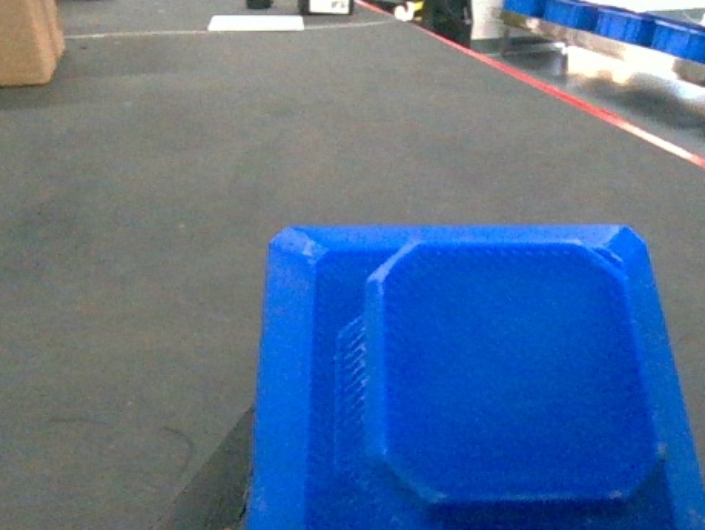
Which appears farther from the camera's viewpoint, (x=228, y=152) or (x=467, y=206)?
(x=228, y=152)

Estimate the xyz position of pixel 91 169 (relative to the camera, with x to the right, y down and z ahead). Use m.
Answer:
(-0.296, -0.109, 0.723)

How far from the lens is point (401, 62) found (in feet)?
3.797

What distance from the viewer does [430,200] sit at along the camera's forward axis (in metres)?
0.660

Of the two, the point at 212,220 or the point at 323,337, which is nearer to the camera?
the point at 323,337

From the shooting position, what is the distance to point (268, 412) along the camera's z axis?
0.065 m

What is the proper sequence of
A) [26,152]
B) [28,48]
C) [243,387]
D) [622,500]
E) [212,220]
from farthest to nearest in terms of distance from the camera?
[28,48], [26,152], [212,220], [243,387], [622,500]

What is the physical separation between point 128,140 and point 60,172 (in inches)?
4.46

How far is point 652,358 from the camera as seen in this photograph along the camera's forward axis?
0.063 metres

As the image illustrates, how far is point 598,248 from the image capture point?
6.8cm

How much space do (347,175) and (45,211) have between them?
0.313 metres

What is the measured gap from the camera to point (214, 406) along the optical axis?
1.299 ft

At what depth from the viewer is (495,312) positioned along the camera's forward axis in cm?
6.4

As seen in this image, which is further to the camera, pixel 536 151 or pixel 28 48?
pixel 28 48

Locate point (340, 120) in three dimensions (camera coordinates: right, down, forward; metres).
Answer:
(-0.017, -0.205, 0.883)

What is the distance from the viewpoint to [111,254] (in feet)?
1.835

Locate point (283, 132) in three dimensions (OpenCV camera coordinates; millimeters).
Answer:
(-92, -177, 836)

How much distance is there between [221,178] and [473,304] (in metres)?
0.664

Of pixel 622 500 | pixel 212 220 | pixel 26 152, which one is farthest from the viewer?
pixel 26 152

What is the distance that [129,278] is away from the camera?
52.3 centimetres

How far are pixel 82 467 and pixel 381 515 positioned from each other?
1.125ft

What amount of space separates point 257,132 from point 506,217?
37.3 cm
